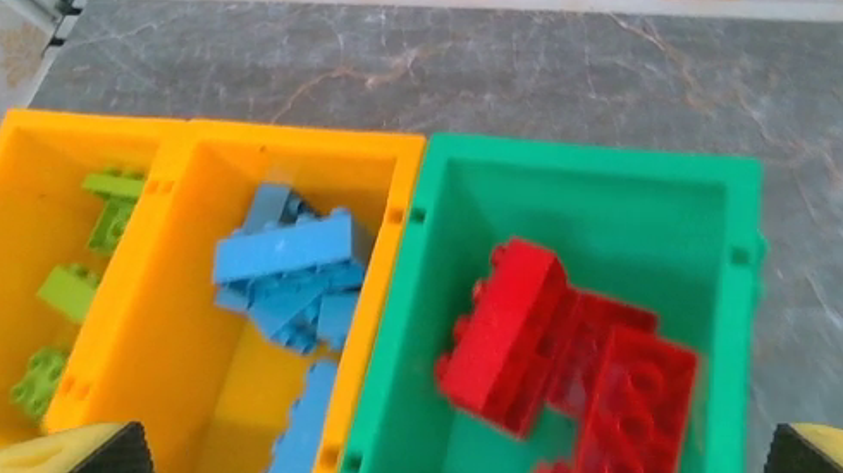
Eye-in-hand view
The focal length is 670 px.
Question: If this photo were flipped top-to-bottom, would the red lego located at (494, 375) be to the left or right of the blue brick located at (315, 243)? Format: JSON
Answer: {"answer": "right"}

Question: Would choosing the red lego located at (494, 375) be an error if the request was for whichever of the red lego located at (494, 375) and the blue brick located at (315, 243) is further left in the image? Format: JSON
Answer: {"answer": "yes"}

